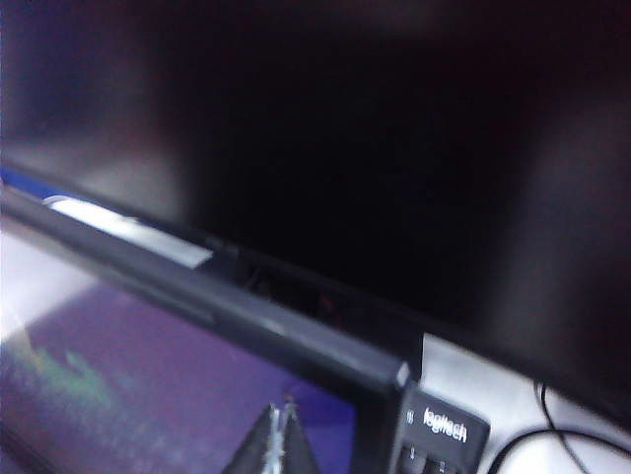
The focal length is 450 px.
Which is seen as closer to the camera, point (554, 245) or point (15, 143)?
point (554, 245)

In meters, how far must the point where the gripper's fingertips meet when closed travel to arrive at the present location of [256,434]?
0.01

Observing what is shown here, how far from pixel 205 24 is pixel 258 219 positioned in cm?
10.8

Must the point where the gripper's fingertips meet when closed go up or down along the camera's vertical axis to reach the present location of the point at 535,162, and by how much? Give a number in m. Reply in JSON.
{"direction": "up", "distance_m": 0.065}

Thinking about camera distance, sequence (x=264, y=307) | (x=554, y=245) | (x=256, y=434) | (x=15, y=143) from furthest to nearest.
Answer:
(x=15, y=143) → (x=554, y=245) → (x=264, y=307) → (x=256, y=434)

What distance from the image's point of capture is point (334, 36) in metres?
0.18

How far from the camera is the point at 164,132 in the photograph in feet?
0.87

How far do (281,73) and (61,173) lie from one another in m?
0.24

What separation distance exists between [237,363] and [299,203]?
138 mm

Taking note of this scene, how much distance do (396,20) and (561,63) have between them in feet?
0.19

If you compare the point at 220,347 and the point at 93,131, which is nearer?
the point at 220,347

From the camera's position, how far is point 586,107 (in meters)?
0.15

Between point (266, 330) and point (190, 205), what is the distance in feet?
0.68

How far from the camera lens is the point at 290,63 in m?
0.20

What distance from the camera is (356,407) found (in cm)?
10.1

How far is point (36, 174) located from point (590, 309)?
15.64 inches

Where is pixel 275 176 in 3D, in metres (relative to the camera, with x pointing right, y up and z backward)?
(-0.025, 0.032, -0.241)

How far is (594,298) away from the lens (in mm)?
191

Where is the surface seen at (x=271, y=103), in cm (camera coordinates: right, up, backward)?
(-2.4, 6.3, -21.5)

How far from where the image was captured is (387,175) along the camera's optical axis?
20.5cm

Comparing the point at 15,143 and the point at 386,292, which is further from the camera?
the point at 15,143

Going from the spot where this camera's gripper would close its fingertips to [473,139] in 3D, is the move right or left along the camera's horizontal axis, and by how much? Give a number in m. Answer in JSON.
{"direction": "right", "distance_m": 0.069}

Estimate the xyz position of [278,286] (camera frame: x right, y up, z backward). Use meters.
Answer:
(-0.036, -0.043, -0.379)

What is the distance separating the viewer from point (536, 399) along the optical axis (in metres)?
0.38

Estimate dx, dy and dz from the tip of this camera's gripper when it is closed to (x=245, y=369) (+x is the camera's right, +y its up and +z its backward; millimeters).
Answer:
(-10, 3, -19)

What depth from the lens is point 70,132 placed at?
315mm

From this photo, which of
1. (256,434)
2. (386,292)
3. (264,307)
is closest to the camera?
(256,434)
